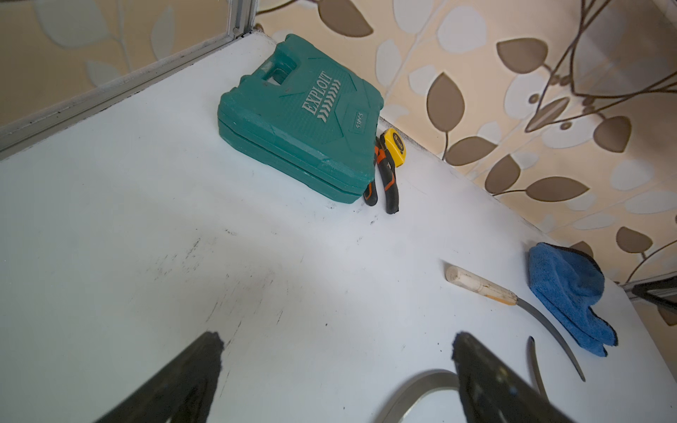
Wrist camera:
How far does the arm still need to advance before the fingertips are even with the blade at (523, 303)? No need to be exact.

23 centimetres

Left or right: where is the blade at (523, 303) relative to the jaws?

right

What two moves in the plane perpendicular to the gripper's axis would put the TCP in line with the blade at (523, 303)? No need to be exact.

right by 31 centimetres / down by 22 centimetres

